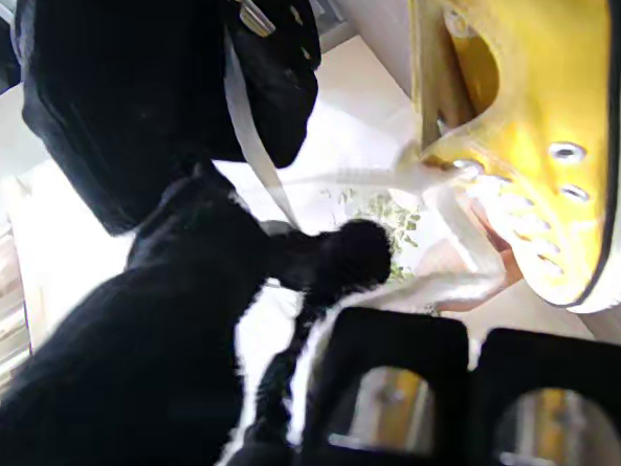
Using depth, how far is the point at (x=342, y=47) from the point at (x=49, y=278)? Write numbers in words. Forty-seven centimetres.
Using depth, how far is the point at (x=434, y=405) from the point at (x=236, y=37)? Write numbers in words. Fourteen centimetres.
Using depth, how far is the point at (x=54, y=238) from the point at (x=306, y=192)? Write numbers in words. Thirty-five centimetres.
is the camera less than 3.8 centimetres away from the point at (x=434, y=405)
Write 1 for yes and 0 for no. 0
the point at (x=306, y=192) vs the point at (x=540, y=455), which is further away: The point at (x=306, y=192).
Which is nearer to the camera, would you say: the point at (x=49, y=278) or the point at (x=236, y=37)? The point at (x=236, y=37).
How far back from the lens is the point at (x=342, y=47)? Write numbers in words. Seventy-three centimetres.
